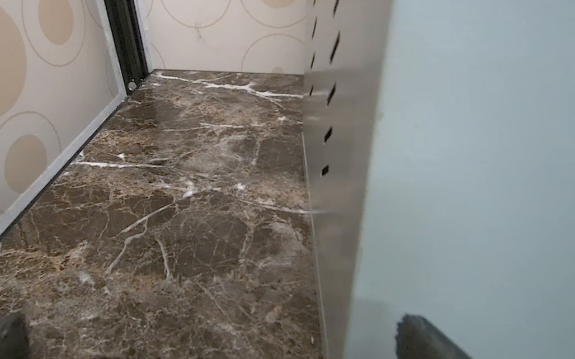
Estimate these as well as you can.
1. The spot at pixel (487,234) and the spot at pixel (6,190): which one is nearer to the camera?
spot at pixel (487,234)
2. The spot at pixel (509,83) and the spot at pixel (278,315): which one is nearer to the camera?
spot at pixel (509,83)
3. The spot at pixel (555,254) and the spot at pixel (39,57): which one is nearer to the camera?
spot at pixel (555,254)
4. How far back from the lens is the spot at pixel (9,91)? Report lengths in centimetres. Leave out the unit.
31.5
5. Find the distance between the spot at pixel (487,234) and the spot at pixel (509,83). Report lengths in centimetres. Leave out the unit.
4.7
